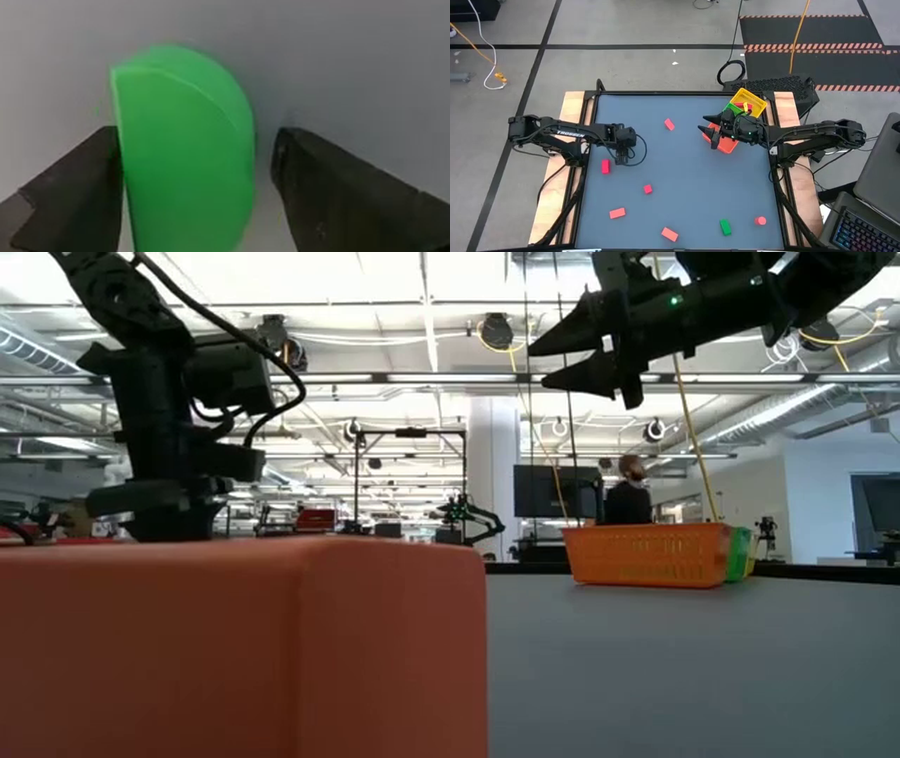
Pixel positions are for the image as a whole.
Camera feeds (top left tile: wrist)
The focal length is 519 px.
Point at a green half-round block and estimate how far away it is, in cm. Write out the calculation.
Position in the image: (185, 166)
Opposite edges: (123, 172), (254, 152)
Size in the image = sqrt((254 - 123)^2 + (172 - 152)^2) = 133 px
Physical size: about 2.3 cm
Depth = focal length * physical size / size in the image = 519 * 2.3 / 133 = 9.0 cm
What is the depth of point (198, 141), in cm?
8.8
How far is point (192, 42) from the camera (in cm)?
10.5
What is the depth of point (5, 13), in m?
0.112
